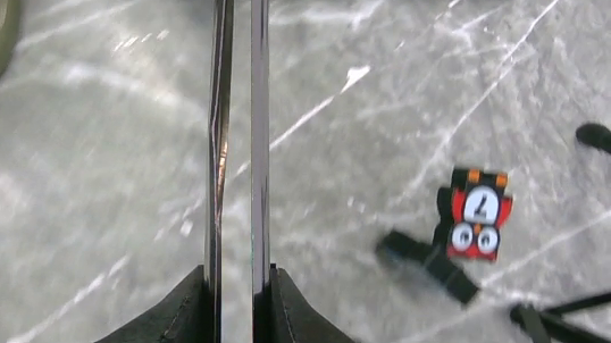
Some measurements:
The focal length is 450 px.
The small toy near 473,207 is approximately 5.4 cm in width.
